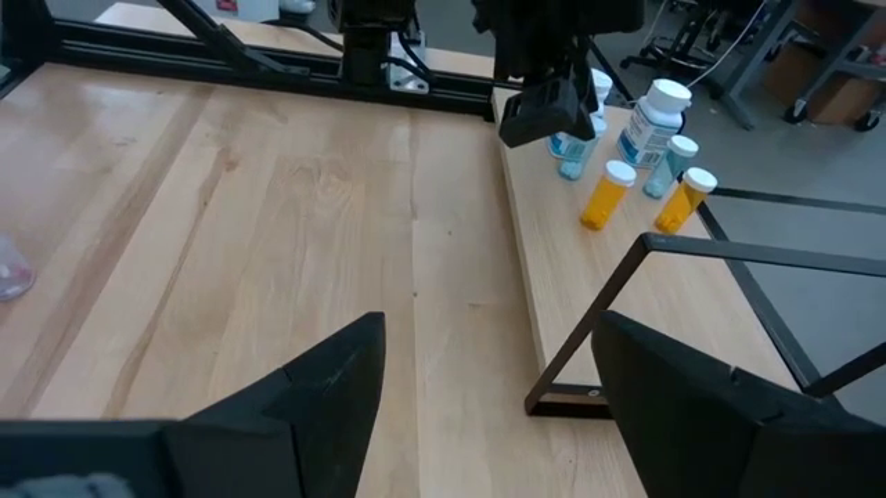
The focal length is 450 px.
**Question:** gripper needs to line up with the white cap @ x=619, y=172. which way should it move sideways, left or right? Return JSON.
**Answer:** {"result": "right"}

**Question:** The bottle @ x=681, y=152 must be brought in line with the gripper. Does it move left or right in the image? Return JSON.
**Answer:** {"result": "left"}

